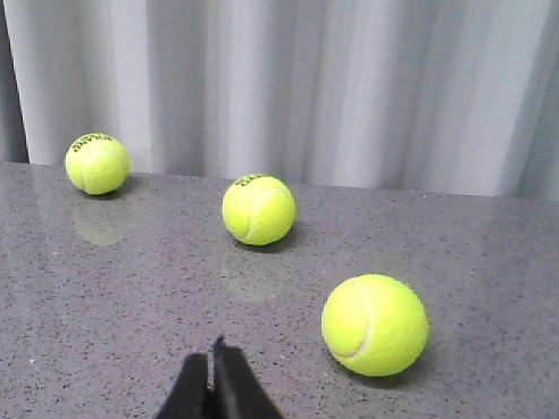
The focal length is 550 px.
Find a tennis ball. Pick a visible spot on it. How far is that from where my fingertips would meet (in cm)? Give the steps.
Where the fingertips would meet: pixel (215, 391), depth ≈ 11.7 cm
Tennis ball: pixel (375, 326), depth ≈ 34.2 cm
Ahead = object depth − fingertip depth = 34.2 − 11.7 = 22.5 cm
Right of the fingertips ≈ 9.9 cm
Down from the fingertips ≈ 2.1 cm
Total distance = √(ahead² + right² + down²) = √(22.5² + 9.9² + 2.1²) = 24.7 cm
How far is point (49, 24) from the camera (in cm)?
63.3
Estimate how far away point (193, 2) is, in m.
0.597
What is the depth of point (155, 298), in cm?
45.2
